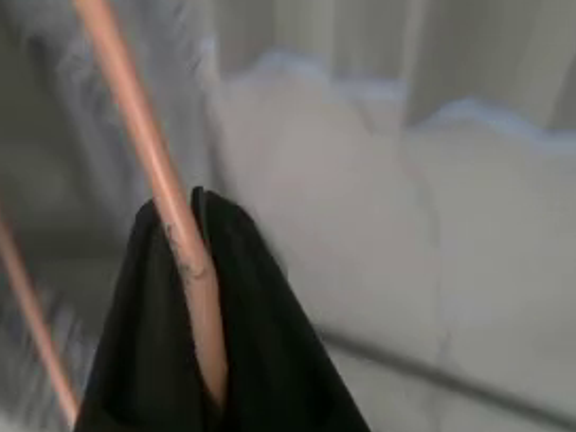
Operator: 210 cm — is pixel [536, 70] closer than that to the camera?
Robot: yep
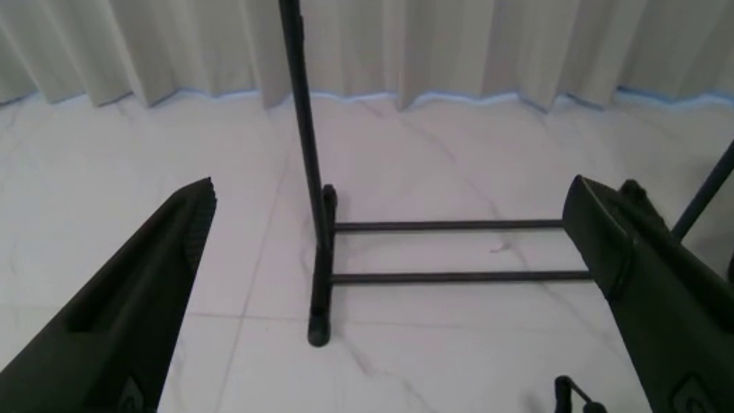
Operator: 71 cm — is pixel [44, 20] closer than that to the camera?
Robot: nope
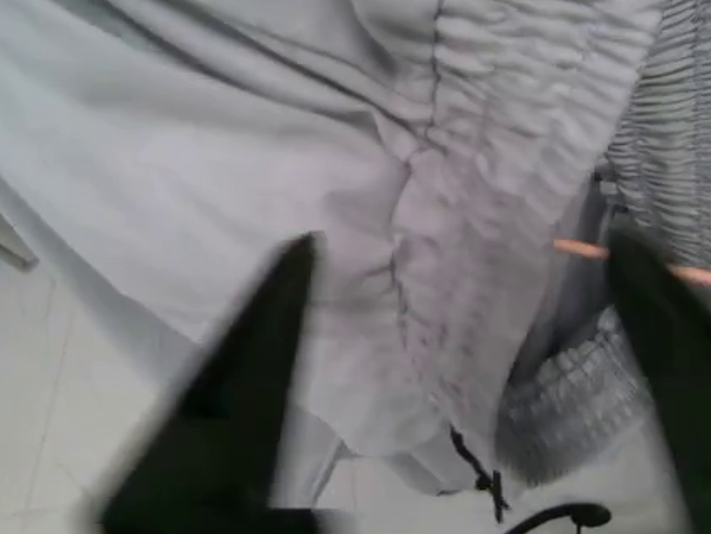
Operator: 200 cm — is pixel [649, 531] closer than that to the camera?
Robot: yep
